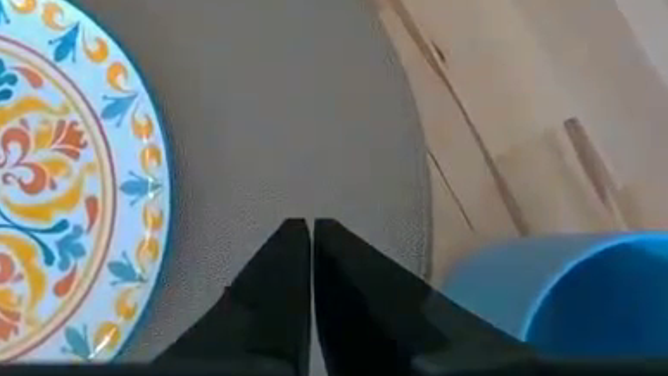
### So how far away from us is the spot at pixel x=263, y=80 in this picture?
~25.0 centimeters

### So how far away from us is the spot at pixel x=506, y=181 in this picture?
~26.7 centimeters

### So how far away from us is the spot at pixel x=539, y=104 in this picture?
~27.0 centimeters

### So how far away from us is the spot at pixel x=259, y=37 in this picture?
~25.0 centimeters

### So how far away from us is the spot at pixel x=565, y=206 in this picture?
~27.1 centimeters

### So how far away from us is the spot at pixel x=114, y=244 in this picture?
~23.0 centimeters

